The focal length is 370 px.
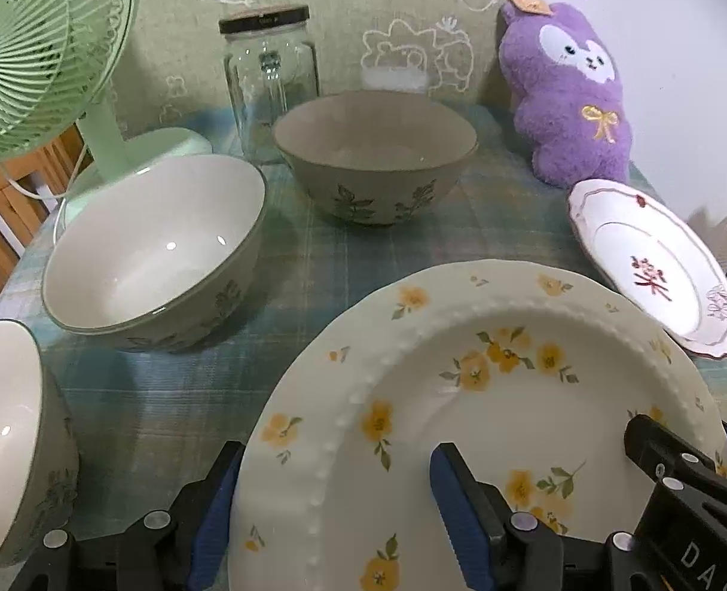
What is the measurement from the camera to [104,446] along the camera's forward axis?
14.9 cm

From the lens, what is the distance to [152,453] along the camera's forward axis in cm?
14.9

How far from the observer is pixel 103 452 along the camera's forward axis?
146 millimetres

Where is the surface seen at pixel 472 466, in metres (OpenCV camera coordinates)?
(0.041, 0.061, 0.119)

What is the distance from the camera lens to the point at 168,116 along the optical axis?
1.246 feet

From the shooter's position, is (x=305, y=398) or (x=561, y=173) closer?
(x=305, y=398)

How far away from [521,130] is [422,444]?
0.308 metres

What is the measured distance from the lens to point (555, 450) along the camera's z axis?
122 mm

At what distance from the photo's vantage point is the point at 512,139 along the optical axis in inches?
13.99

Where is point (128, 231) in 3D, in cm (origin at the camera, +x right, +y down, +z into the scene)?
(-13.7, -4.3, 18.4)

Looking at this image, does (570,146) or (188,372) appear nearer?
(188,372)

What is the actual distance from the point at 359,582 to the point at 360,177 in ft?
0.558

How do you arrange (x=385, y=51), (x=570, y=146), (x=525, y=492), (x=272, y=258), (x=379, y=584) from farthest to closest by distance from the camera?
(x=385, y=51)
(x=570, y=146)
(x=272, y=258)
(x=525, y=492)
(x=379, y=584)

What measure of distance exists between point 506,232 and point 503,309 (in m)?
0.138

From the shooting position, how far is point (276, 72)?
0.233 meters

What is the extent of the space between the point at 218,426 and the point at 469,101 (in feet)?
1.407

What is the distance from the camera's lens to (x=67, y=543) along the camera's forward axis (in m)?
0.046

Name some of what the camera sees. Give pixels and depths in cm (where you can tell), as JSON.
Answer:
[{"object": "green fan", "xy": [12, 42]}, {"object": "glass jar", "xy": [269, 72]}, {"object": "purple plush toy", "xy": [568, 96], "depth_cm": 25.8}]
